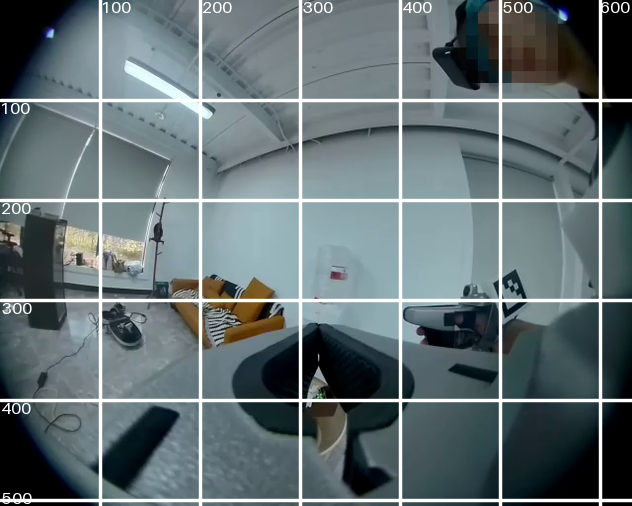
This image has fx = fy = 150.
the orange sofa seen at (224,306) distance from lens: 1.63 m
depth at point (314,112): 1.41 m
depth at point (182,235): 2.29 m
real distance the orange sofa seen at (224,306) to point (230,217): 1.50 m
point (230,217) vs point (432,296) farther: Point (230,217)
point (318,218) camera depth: 1.56 m
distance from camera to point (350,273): 1.22 m
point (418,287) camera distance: 1.05 m
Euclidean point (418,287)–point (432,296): 0.14 m
